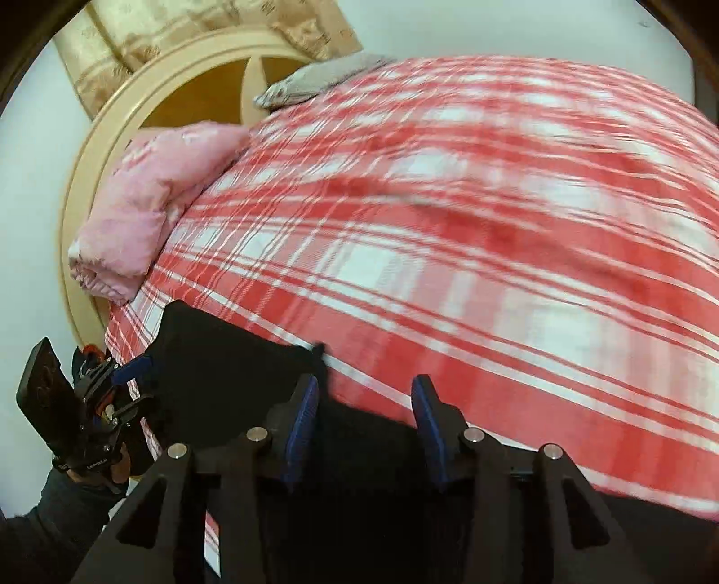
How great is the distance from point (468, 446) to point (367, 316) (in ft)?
0.456

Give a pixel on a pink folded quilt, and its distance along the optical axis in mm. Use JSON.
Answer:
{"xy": [148, 202], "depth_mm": 419}

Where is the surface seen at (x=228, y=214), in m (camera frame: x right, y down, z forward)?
(-0.232, -0.162, 0.415)

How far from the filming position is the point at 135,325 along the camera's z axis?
0.392 m

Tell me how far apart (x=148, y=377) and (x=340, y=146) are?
437mm

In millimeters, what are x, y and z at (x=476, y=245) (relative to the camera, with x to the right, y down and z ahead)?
(90, -51, 203)

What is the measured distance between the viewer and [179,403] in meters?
0.208

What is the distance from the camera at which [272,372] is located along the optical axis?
18.7 centimetres

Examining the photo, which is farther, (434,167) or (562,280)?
(434,167)

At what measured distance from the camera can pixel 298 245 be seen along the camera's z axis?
282 millimetres

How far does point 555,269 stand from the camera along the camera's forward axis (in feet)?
0.554

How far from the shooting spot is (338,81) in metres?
0.800

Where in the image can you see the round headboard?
(90, 148)

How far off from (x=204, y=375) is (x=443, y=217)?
0.841 ft

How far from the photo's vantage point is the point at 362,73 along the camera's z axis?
0.838 meters

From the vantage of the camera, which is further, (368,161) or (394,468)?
(368,161)

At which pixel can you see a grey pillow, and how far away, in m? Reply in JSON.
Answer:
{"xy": [315, 81], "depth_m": 0.780}

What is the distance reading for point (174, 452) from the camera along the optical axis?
0.065 metres

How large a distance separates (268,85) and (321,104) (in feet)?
1.781

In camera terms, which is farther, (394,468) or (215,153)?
(215,153)
